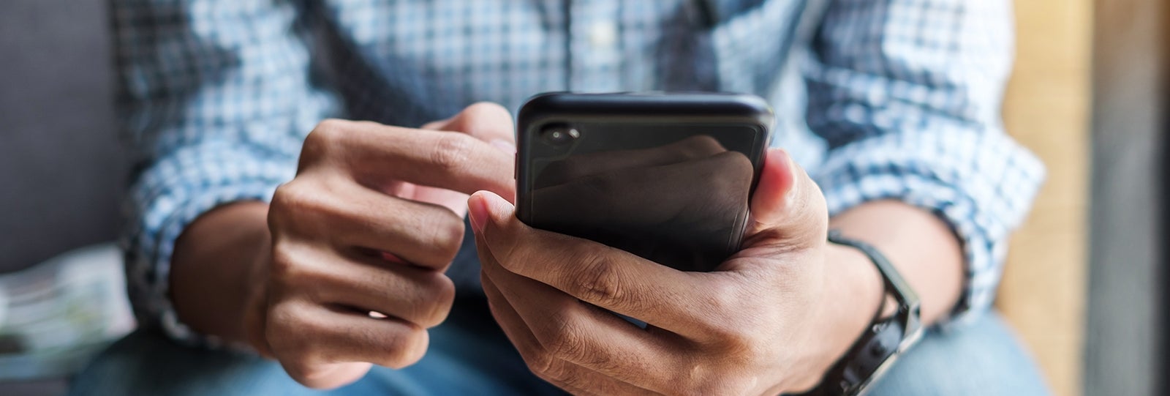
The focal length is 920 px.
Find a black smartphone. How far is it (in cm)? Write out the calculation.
Location: (643, 170)
Edge pixels: (516, 163), (757, 177)
Span in the image = sqrt((757 - 516)^2 + (177 - 163)^2) = 241 px
Real span: about 7.4 cm
Depth = focal length * real span / span in the image = 920 * 7.4 / 241 = 28.2 cm
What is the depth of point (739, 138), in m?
0.267
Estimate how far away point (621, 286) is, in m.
0.294
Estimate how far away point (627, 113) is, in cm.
26.1
